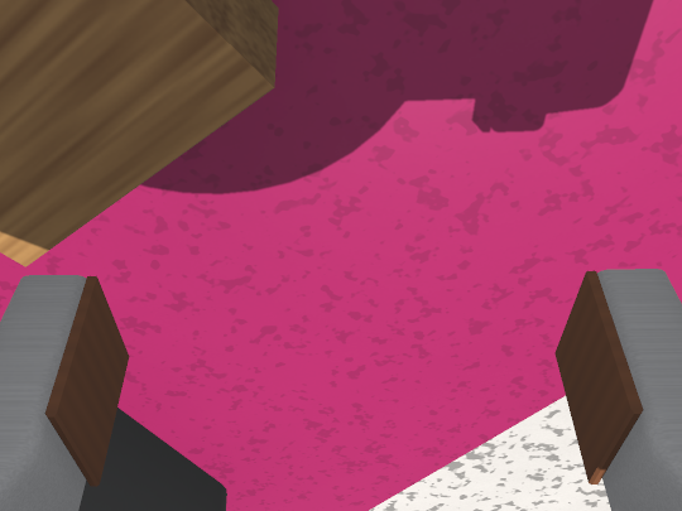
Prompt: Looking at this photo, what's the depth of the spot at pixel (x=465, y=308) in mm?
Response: It's 176 mm away.

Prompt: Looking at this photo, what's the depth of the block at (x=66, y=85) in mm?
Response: It's 97 mm away.

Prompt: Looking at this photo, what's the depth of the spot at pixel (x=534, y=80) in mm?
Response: It's 126 mm away.

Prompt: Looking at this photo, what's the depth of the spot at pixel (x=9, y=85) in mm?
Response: It's 96 mm away.

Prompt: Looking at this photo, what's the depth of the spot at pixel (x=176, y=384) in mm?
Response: It's 197 mm away.

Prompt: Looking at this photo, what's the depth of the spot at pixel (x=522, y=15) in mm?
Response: It's 117 mm away.

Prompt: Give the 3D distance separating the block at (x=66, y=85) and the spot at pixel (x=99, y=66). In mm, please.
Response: Approximately 6 mm.

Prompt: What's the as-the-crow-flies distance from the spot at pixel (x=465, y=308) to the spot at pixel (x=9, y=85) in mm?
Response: Roughly 116 mm.

